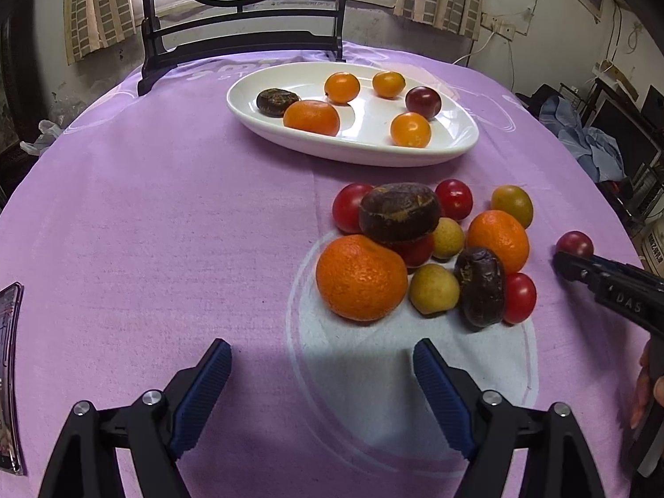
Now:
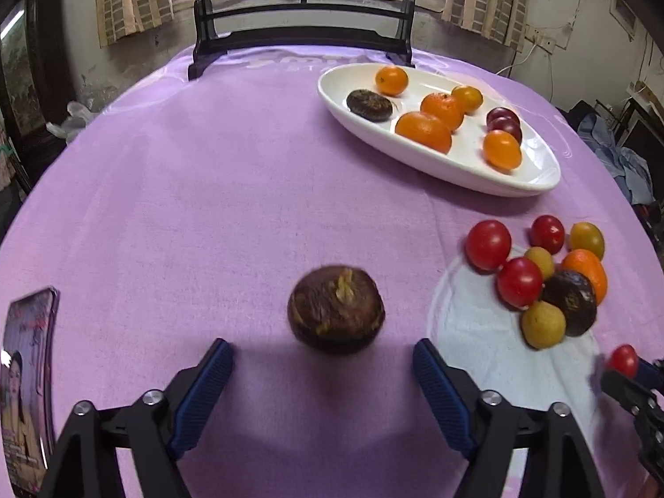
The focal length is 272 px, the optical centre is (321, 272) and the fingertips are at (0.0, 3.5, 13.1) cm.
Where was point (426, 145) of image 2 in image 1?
[308, 130]
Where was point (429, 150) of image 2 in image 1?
[310, 134]
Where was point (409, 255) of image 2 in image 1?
[282, 230]
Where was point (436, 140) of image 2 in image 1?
[319, 123]
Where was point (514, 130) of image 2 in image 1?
[434, 106]
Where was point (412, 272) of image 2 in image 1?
[283, 244]
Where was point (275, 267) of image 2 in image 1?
[166, 248]
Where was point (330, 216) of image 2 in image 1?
[217, 204]
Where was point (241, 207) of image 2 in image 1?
[150, 204]
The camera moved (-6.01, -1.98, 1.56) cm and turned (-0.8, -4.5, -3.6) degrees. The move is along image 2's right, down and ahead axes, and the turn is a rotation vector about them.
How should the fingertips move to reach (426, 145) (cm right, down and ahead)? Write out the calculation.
Match in image 1: (308, 130)
Lens distortion: too large to triangulate
Estimated depth ≈ 16.1 cm
Right of the camera ≈ 7.2 cm
Down from the camera ≈ -8.6 cm
Offset = (right, down, depth) − fingertips = (7.2, -8.6, 16.1) − (0.0, 3.5, 13.1) = (7.2, -12.1, 3.0) cm
Is that point where the fingertips would close? no
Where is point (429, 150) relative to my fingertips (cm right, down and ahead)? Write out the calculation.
Match in image 1: (310, 134)
Lens distortion: too large to triangulate
Estimated depth ≈ 14.4 cm
Right of the camera ≈ 6.5 cm
Down from the camera ≈ -7.4 cm
Offset = (right, down, depth) − fingertips = (6.5, -7.4, 14.4) − (0.0, 3.5, 13.1) = (6.5, -10.9, 1.3) cm
Is that point where the fingertips would close? no
